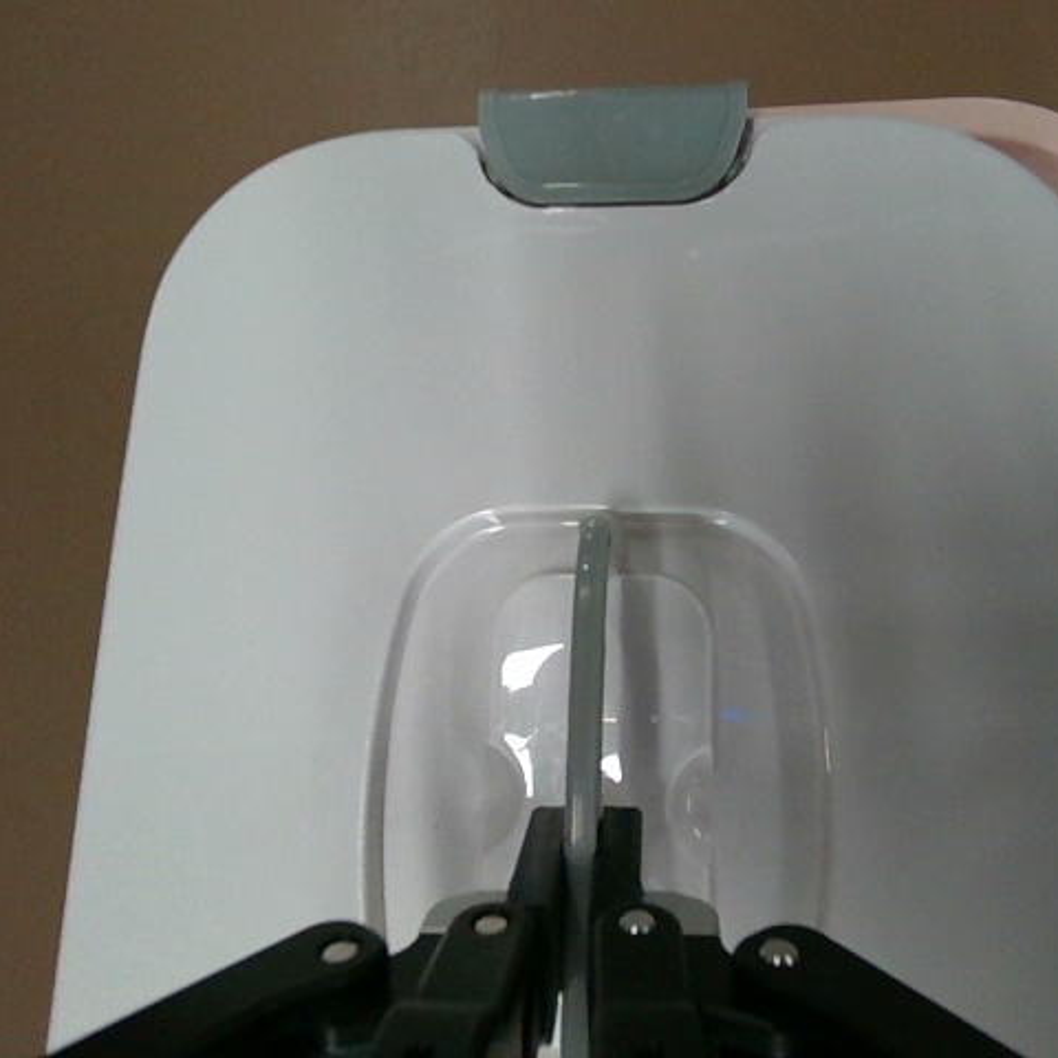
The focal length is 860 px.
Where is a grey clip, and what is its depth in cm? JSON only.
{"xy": [583, 144], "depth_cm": 20.1}
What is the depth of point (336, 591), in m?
0.198
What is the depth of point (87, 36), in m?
0.391
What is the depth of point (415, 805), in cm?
19.0
